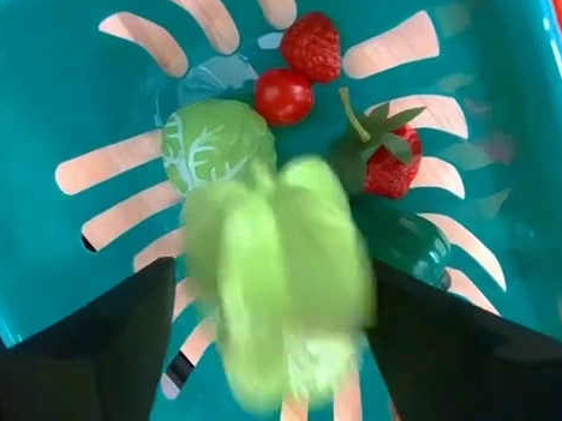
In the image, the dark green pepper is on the right.
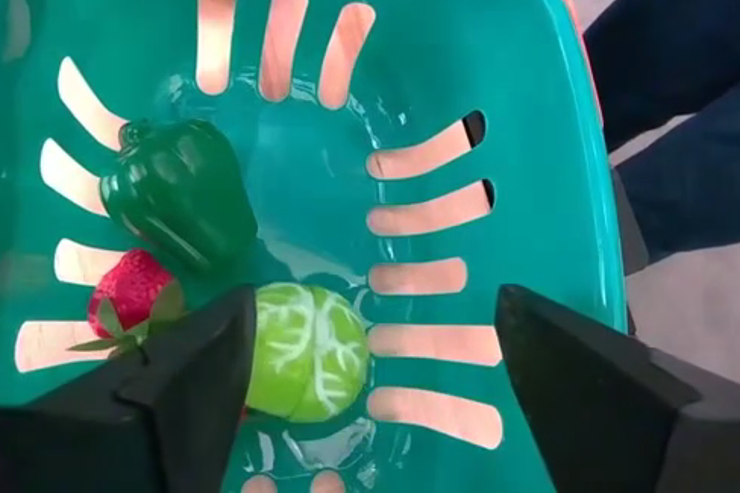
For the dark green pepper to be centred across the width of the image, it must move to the right.
